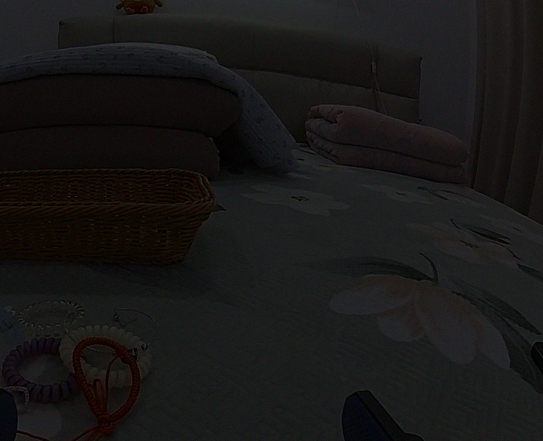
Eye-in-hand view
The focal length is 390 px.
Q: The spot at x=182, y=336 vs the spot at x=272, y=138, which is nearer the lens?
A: the spot at x=182, y=336
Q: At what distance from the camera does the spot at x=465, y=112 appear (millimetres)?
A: about 2236 mm
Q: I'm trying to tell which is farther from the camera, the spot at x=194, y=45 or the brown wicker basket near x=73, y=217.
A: the spot at x=194, y=45
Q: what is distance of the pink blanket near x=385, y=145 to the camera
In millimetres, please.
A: about 1393 mm
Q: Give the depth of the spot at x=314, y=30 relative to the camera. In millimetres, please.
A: about 1829 mm
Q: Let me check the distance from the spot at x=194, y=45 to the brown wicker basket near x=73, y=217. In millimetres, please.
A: about 1640 mm
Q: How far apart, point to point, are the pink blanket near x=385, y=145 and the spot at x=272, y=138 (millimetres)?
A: about 694 mm
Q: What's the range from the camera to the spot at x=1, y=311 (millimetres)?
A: about 229 mm
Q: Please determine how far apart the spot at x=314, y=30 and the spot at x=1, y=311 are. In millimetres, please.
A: about 1966 mm
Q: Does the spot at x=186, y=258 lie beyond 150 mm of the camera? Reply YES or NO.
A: YES
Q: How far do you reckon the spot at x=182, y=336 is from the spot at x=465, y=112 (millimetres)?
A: about 2535 mm
